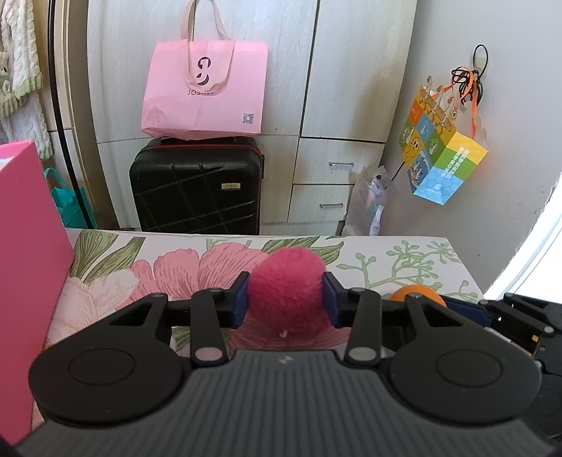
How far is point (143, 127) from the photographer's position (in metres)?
0.570

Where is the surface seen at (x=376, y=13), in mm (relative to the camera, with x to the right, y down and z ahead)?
(291, -640, 602)

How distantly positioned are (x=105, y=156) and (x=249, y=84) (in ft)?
1.831

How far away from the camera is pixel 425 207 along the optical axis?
70.5 cm

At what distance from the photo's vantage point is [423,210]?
718 mm

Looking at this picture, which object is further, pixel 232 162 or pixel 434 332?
pixel 232 162

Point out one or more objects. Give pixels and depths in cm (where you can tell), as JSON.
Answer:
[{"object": "orange sponge", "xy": [417, 288]}, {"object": "tall pink box", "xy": [25, 264]}, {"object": "floral tablecloth", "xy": [403, 256], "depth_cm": 23.7}, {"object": "pink bag", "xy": [206, 94], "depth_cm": 58.4}, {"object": "colourful bag", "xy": [442, 154], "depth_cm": 48.2}, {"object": "fluffy pink pompom", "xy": [286, 285], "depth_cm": 12.9}]

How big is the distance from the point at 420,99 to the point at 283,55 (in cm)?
40.9

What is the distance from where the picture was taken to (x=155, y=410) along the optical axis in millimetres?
37

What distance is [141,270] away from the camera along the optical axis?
0.597 feet

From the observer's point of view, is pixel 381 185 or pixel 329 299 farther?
pixel 381 185

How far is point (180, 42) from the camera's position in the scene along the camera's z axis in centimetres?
53.8

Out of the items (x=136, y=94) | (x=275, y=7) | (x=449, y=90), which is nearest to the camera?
(x=449, y=90)

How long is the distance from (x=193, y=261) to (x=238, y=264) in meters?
0.036

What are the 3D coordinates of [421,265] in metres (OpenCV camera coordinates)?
(0.136, 0.048, 0.230)

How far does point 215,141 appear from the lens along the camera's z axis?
676 millimetres

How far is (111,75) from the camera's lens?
57.7 cm

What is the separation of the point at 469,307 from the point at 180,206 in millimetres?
652
